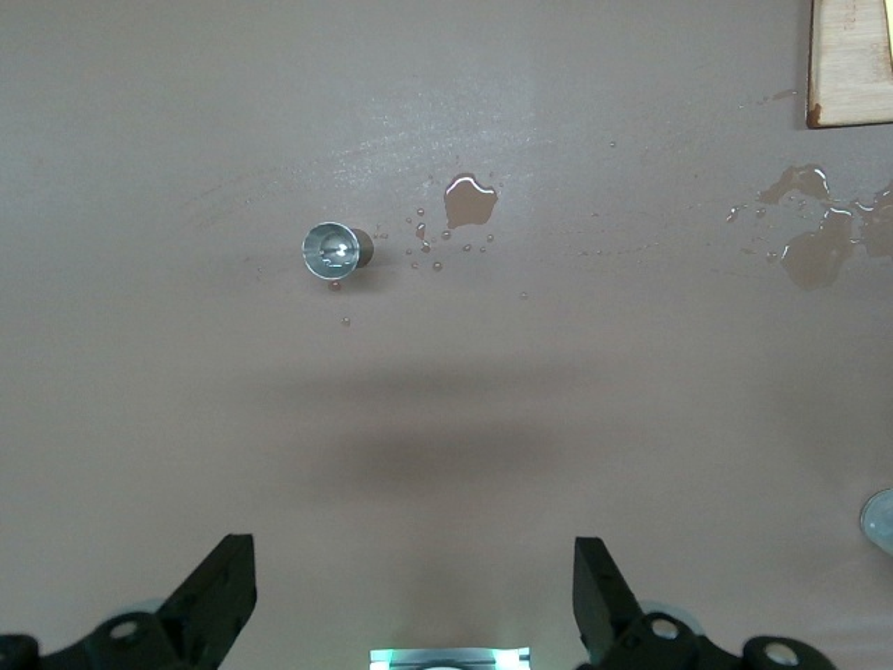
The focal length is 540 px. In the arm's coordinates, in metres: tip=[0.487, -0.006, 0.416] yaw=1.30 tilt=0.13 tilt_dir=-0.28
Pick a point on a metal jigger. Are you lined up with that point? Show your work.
Metal jigger: pixel (334, 249)
Going straight down, the gripper lands at: (441, 312)
Gap right in the image ≈ -0.089 m
Gap up in the image ≈ 0.074 m
Image right, in the arm's axes = (cos(yaw), sin(yaw)) = (cos(1.30), sin(1.30)) = (0.267, 0.964)
Image up, in the arm's axes = (-sin(yaw), cos(yaw)) = (-0.964, 0.267)
Move = gap right × image right + gap up × image up = -0.089 × (0.267, 0.964) + 0.074 × (-0.964, 0.267) = (-0.095, -0.066) m
Goal = tip + move = (0.487, -0.006) + (-0.095, -0.066) = (0.392, -0.072) m
Length of the move = √((-0.095)² + (-0.066)²) = 0.116 m
Lined up (within 0.02 m)? 0.116 ≥ 0.02, so no
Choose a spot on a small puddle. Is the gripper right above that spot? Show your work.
Small puddle: pixel (472, 201)
Going straight down, the gripper lands at: (441, 312)
Gap right in the image ≈ 0.033 m
Gap up in the image ≈ 0.115 m
Image right, in the arm's axes = (cos(yaw), sin(yaw)) = (cos(1.30), sin(1.30)) = (0.267, 0.964)
Image up, in the arm's axes = (-sin(yaw), cos(yaw)) = (-0.964, 0.267)
Move = gap right × image right + gap up × image up = 0.033 × (0.267, 0.964) + 0.115 × (-0.964, 0.267) = (-0.102, 0.063) m
Goal = tip + move = (0.487, -0.006) + (-0.102, 0.063) = (0.385, 0.057) m
Length of the move = √((-0.102)² + 0.063²) = 0.120 m
Lined up (within 0.02 m)? 0.120 ≥ 0.02, so no
